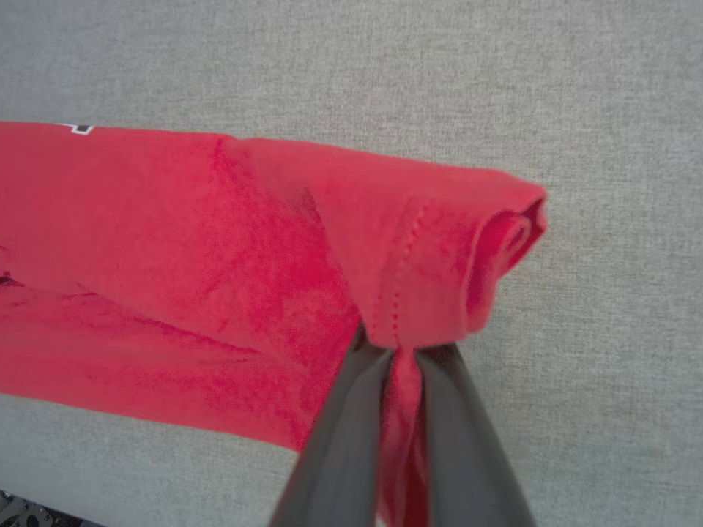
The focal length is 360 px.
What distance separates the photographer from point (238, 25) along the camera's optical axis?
18.1cm

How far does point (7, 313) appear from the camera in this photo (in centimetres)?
21.2

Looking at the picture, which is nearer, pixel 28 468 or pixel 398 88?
pixel 398 88

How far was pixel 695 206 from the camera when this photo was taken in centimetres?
12.6

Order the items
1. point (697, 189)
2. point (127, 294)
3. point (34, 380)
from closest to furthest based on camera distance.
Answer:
point (697, 189)
point (127, 294)
point (34, 380)

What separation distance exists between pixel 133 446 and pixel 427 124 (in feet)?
0.729

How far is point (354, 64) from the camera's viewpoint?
164mm

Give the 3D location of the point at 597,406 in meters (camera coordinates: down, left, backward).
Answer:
(0.058, -0.100, -0.136)

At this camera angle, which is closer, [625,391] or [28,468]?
[625,391]

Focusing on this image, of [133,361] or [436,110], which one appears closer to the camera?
[436,110]

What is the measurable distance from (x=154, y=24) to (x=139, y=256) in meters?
0.123

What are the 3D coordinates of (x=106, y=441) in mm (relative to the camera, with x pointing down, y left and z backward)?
(98, 134, -207)

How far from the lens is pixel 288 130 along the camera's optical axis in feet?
0.558

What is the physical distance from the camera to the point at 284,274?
166 millimetres

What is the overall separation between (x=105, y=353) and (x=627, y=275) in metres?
0.247

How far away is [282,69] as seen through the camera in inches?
6.80

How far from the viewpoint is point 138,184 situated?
186 mm

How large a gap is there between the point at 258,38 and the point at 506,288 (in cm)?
16.5

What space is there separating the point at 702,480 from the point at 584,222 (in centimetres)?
11.4

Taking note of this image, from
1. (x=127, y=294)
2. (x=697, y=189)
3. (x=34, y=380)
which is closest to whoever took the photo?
(x=697, y=189)

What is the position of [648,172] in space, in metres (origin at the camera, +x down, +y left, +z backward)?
(-0.037, -0.119, -0.131)

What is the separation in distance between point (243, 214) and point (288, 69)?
71 millimetres

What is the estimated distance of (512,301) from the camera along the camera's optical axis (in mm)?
144
